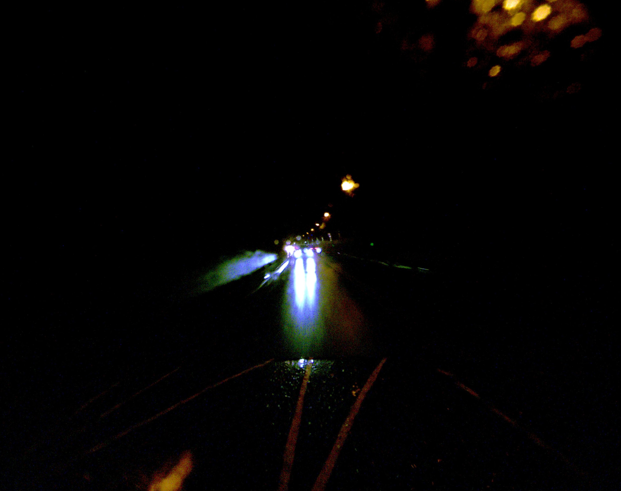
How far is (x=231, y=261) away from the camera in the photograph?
934 cm

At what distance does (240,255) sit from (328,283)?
4.50 metres

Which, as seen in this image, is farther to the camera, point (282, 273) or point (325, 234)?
point (325, 234)

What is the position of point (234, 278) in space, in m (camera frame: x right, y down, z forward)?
(-3.33, 1.32, 9.45)

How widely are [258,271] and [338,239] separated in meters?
31.1

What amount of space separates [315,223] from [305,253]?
263 inches

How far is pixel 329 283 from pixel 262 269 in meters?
6.25

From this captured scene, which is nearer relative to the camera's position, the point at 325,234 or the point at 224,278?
the point at 224,278

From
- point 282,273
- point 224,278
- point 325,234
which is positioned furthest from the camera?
point 325,234

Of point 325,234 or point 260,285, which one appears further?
point 325,234

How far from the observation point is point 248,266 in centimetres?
1158

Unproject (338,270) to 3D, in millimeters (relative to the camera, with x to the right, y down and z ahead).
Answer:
(1741, 1463, 13923)

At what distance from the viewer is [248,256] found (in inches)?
472

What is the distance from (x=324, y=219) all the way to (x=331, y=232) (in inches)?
754

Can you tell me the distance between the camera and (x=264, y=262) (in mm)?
15534

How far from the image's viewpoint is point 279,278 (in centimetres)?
1135

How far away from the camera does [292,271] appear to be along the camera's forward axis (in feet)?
46.9

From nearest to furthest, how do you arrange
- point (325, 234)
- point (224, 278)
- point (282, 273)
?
point (224, 278), point (282, 273), point (325, 234)

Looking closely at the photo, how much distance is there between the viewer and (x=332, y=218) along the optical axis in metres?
27.1

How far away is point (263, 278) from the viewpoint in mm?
10415

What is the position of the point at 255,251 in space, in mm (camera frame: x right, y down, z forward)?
(-3534, 224, 13594)

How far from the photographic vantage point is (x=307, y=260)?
28311mm

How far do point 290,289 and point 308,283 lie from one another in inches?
57.8
